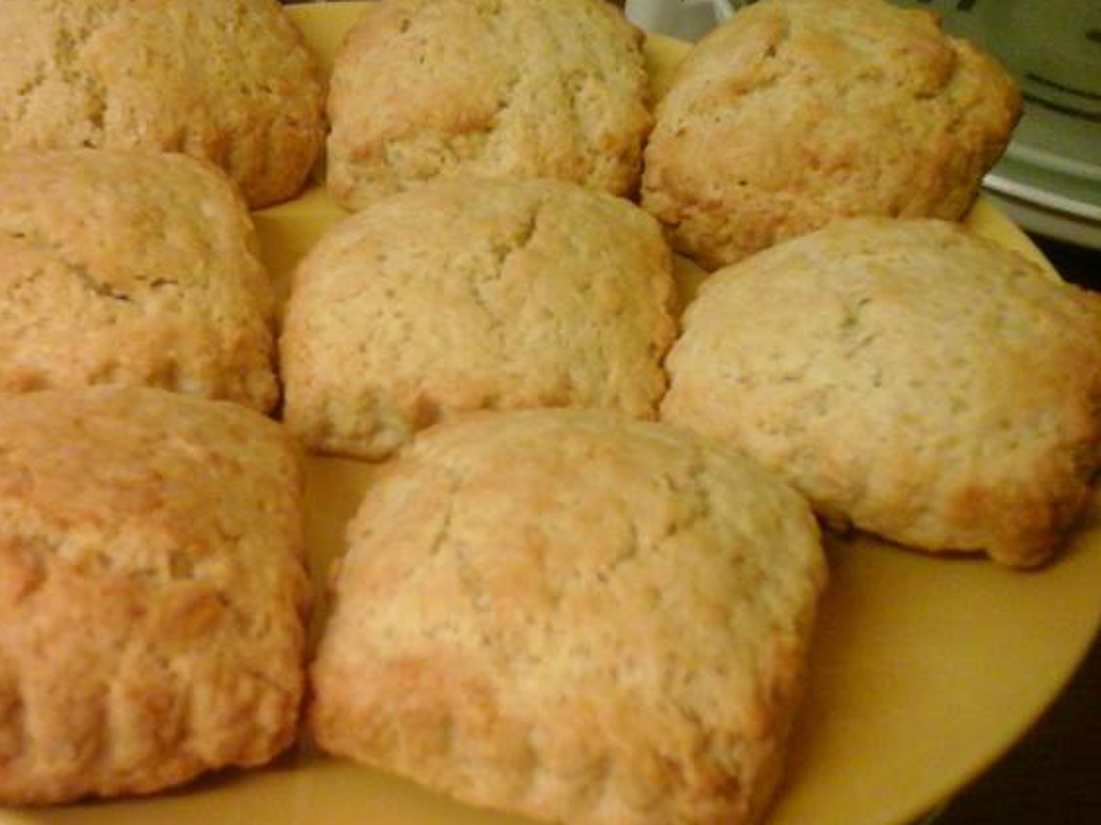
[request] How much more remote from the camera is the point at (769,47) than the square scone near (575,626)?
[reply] 9.5 cm.
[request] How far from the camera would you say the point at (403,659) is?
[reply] 30.7 cm.
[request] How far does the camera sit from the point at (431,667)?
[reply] 30.5 cm.
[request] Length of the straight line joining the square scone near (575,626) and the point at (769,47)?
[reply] 15.0 cm.
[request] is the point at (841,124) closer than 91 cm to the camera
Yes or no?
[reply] Yes.
